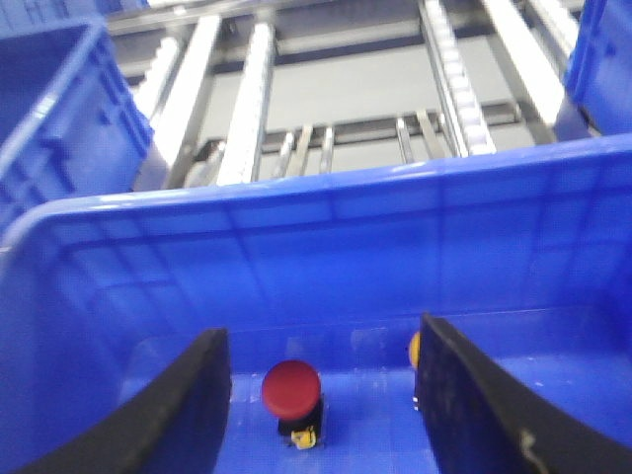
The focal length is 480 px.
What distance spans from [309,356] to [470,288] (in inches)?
5.47

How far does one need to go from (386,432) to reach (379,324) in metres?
0.09

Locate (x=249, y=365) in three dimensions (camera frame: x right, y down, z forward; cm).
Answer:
(-5.8, 11.5, 40.0)

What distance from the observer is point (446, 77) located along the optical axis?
0.64 meters

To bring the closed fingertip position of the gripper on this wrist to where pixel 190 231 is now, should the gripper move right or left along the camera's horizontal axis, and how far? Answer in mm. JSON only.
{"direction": "left", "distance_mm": 89}

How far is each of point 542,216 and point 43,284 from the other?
0.33m

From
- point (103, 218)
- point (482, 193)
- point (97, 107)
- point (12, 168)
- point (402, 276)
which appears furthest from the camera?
point (97, 107)

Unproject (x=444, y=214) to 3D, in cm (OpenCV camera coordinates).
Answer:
(8.1, -0.8, 31.4)

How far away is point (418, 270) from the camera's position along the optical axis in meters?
0.36

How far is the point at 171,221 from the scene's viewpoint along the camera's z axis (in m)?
0.33

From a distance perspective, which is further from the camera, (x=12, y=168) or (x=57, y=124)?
(x=57, y=124)

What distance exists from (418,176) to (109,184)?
37.3 cm

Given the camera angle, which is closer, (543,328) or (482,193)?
(482,193)

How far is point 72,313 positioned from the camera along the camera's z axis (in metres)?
0.35

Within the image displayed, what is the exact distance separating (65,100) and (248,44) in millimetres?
489

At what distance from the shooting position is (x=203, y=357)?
96 mm

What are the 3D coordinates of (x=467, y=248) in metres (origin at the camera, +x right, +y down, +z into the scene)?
(0.103, 0.015, 0.338)

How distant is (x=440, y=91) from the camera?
0.65 metres

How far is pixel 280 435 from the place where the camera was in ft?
1.10

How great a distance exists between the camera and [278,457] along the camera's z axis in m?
0.35

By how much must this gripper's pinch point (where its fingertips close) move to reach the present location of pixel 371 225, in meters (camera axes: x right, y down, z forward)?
(0.034, -0.032, 0.205)

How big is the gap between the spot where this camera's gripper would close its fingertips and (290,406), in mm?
200

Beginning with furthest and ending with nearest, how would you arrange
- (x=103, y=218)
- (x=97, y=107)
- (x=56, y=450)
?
(x=97, y=107) → (x=103, y=218) → (x=56, y=450)

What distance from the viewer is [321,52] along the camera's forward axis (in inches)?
34.18

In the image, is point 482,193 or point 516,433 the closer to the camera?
point 516,433

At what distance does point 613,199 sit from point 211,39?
69.7 centimetres

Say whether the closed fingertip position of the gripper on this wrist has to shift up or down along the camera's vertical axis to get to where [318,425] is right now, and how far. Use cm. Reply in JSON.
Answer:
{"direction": "down", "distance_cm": 10.2}
